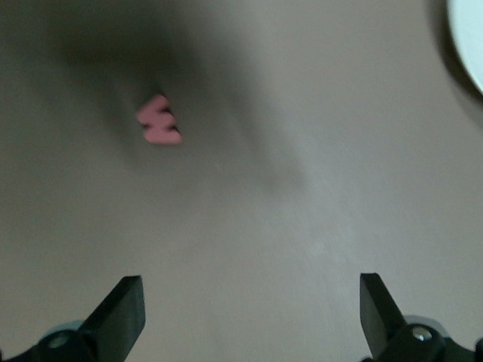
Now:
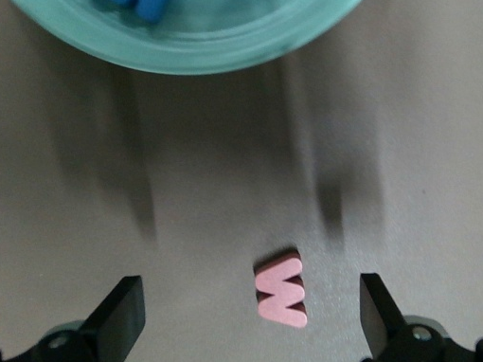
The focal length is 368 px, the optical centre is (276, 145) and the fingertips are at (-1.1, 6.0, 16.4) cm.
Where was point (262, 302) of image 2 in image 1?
[148, 132]
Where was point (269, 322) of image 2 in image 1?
[157, 145]
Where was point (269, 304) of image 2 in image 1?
[153, 133]
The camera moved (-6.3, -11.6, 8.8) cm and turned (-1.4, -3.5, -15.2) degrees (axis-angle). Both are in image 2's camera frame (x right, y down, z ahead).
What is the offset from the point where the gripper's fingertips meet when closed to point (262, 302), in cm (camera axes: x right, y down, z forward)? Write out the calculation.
In image 1: (148, 132)
Lens distortion: small
Without the rotation = (148, 132) rotated by (1.4, 3.5, 15.2) degrees = (181, 94)
Shift in y = 94 − 302 = -208 px
Pixels from centre = 94 − 145 = -51 px
Depth = (focal length × move down − pixels from centre × move ahead) ÷ shift = (368 × (-11.6) − (-51) × 8.8) ÷ (-208) = (-4268.8 − (-448.8)) ÷ (-208) = -3820 ÷ (-208) = 18.4 cm
Right of the camera = (x − centre x) × depth ÷ focal length = (262 − 276) × 18.4 ÷ 368 = -0.7 cm
Down from the camera = (y − centre y) × depth ÷ focal length = (302 − 145) × 18.4 ÷ 368 = 7.8 cm
From the fingertips = (right, down, depth) − fingertips = (-0.7, 7.8, 18.4) − (-1.1, 6.0, 16.4) = (0.4, 1.8, 2.0) cm
If I closed now, would that point be between the fingertips? no
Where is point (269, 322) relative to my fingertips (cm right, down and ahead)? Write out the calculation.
In image 1: (157, 145)
Lens distortion: small
Without the rotation = (157, 145) rotated by (1.4, 3.5, 15.2) degrees = (186, 108)
Shift in y = 108 − 322 = -214 px
Pixels from centre = 108 − 145 = -37 px
Depth = (focal length × move down − pixels from centre × move ahead) ÷ shift = (368 × (-11.6) − (-37) × 8.8) ÷ (-214) = (-4268.8 − (-325.6)) ÷ (-214) = -3943.2 ÷ (-214) = 18.4 cm
Right of the camera = (x − centre x) × depth ÷ focal length = (269 − 276) × 18.4 ÷ 368 = -0.3 cm
Down from the camera = (y − centre y) × depth ÷ focal length = (322 − 145) × 18.4 ÷ 368 = 8.8 cm
From the fingertips = (right, down, depth) − fingertips = (-0.3, 8.8, 18.4) − (-1.1, 6.0, 16.4) = (0.8, 2.8, 2.0) cm
If I closed now, would that point be between the fingertips? no
